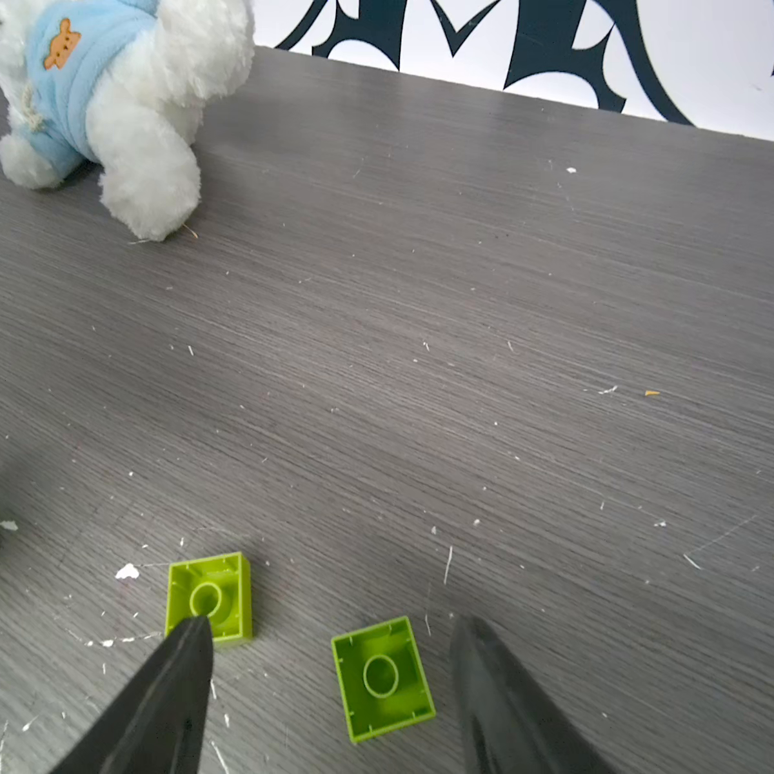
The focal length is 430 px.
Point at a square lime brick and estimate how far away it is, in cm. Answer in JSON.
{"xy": [385, 691], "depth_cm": 16.0}
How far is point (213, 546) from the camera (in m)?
0.213
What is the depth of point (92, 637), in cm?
19.5
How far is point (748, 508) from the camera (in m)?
0.207
